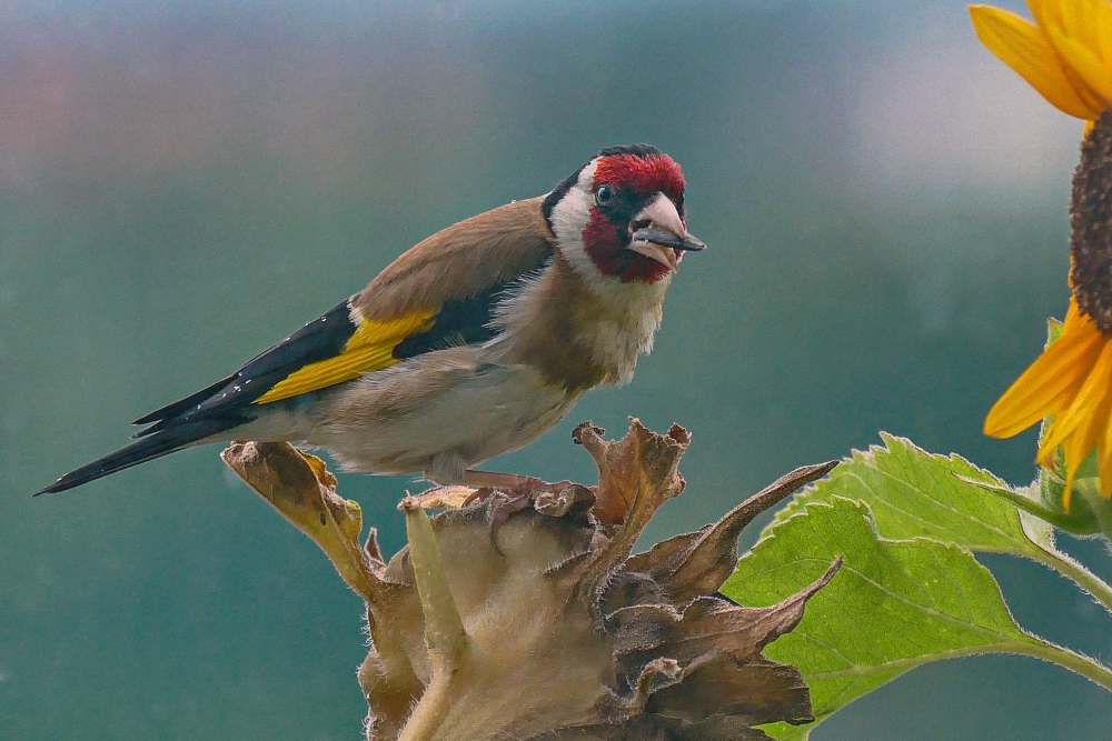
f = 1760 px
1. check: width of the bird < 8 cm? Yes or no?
Yes.
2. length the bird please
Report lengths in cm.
12.7
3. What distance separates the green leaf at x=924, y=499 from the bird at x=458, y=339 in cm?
9.2
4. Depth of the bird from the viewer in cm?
32.4
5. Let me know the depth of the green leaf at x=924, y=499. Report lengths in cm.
27.9
